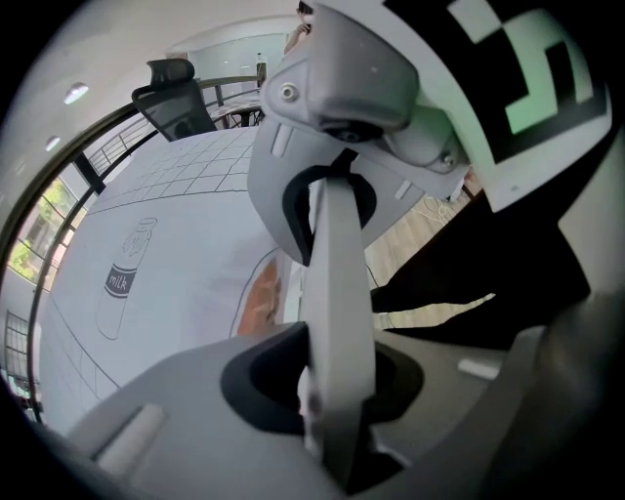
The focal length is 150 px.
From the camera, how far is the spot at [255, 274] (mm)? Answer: 140
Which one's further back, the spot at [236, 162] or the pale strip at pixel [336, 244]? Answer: spot at [236, 162]
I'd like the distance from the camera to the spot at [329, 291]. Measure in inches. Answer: 2.9
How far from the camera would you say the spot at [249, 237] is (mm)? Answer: 161
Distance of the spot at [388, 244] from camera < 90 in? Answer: Yes.
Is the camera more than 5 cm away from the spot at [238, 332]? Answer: Yes.
